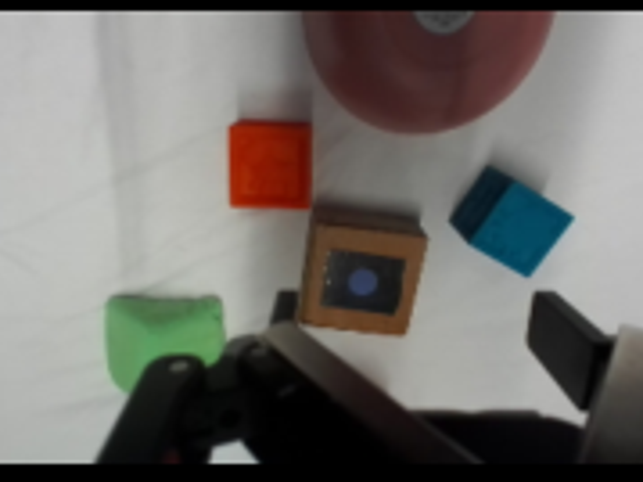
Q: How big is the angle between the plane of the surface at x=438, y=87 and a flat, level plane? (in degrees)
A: 15°
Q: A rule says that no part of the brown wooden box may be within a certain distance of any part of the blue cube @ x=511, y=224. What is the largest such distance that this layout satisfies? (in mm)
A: 26 mm
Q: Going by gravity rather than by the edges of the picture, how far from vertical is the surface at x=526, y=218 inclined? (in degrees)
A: 88°
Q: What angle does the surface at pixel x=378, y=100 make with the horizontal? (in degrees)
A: 31°
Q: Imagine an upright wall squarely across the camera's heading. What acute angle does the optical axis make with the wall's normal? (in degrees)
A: 72°
